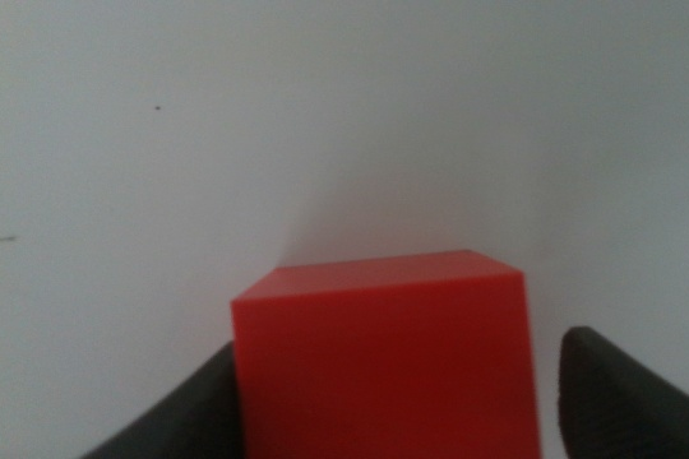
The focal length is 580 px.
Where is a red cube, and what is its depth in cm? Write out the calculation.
Pixel: (385, 371)
Opposite edges: (237, 372), (530, 352)
Apparent size = sqrt((530 - 237)**2 + (372 - 352)**2) = 294 px
Physical size ~ 5.3 cm
Distance from the camera = focal length * physical size / apparent size = 580 * 5.3 / 294 = 10.5 cm
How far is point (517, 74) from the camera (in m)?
0.161
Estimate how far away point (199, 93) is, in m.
0.156
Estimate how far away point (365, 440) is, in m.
0.103
